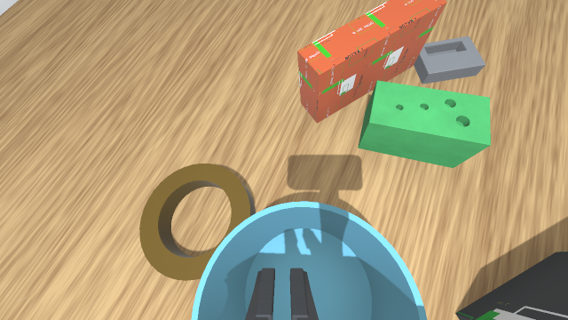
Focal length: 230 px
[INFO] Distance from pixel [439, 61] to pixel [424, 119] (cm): 12.1
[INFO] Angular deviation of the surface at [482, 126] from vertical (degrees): 90
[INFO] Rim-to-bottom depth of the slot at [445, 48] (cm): 1.3
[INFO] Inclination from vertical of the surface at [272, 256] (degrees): 90
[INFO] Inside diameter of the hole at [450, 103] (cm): 1.0
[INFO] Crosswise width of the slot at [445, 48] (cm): 1.6
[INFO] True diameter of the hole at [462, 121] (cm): 1.1
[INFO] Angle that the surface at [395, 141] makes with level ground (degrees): 90
